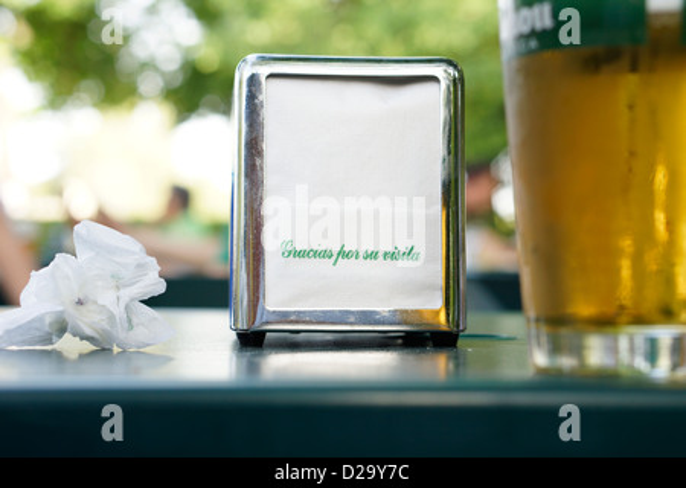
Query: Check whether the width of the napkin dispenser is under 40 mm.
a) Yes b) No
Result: b) No
